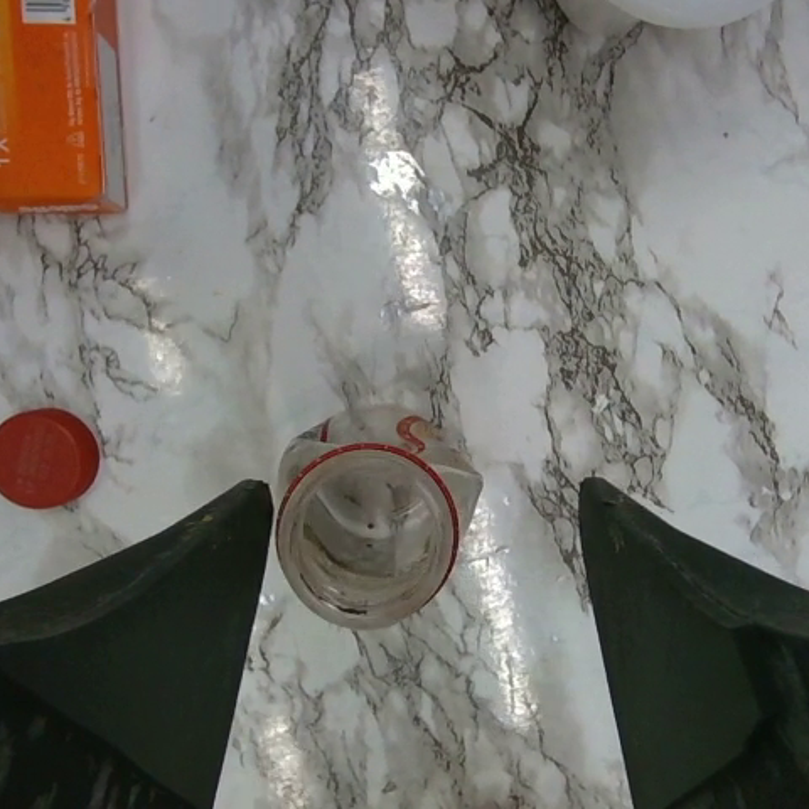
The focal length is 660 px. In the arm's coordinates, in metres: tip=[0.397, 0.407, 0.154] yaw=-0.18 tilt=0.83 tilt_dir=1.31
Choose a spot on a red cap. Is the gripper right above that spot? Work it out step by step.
Red cap: pixel (42, 459)
Where the gripper would land: (422, 495)
Gap right in the picture ≈ -0.144 m
Gap up in the picture ≈ -0.005 m, after correcting for the viewing angle (in raw pixels, the point is above the landing spot)
Picture right, in the arm's axes = (cos(yaw), sin(yaw)) = (cos(-0.18), sin(-0.18)) = (0.984, -0.179)
Picture up, in the arm's axes = (-sin(yaw), cos(yaw)) = (0.179, 0.984)
Move = gap right × picture right + gap up × picture up = -0.144 × (0.984, -0.179) + (-0.005) × (0.179, 0.984) = (-0.143, 0.021) m
Goal = tip + move = (0.397, 0.407) + (-0.143, 0.021) = (0.254, 0.428) m
Distance to move = √((-0.143)² + 0.021²) = 0.145 m
Lined up (within 0.02 m)? 0.145 ≥ 0.02, so no
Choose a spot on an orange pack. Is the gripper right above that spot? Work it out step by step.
Orange pack: pixel (12, 80)
Where the gripper would land: (422, 495)
Gap right in the picture ≈ -0.140 m
Gap up in the picture ≈ 0.134 m
Picture right, in the arm's axes = (cos(yaw), sin(yaw)) = (cos(-0.18), sin(-0.18)) = (0.984, -0.179)
Picture up, in the arm's axes = (-sin(yaw), cos(yaw)) = (0.179, 0.984)
Move = gap right × picture right + gap up × picture up = -0.140 × (0.984, -0.179) + 0.134 × (0.179, 0.984) = (-0.114, 0.157) m
Goal = tip + move = (0.397, 0.407) + (-0.114, 0.157) = (0.283, 0.564) m
Distance to move = √((-0.114)² + 0.157²) = 0.194 m
Lined up (within 0.02 m)? 0.194 ≥ 0.02, so no
